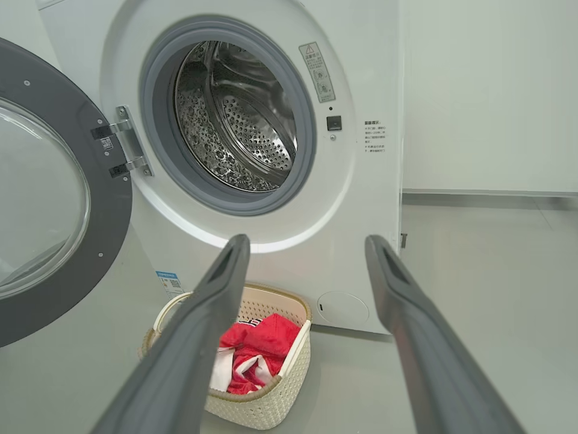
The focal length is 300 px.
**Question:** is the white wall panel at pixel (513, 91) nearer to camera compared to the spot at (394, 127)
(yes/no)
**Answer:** no

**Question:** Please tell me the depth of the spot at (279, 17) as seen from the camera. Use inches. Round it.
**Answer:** 16 in

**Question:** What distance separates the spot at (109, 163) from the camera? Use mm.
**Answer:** 572 mm

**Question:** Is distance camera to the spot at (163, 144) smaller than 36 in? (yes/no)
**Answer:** yes

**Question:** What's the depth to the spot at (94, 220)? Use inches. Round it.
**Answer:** 22 in

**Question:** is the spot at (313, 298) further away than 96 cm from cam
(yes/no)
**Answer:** no

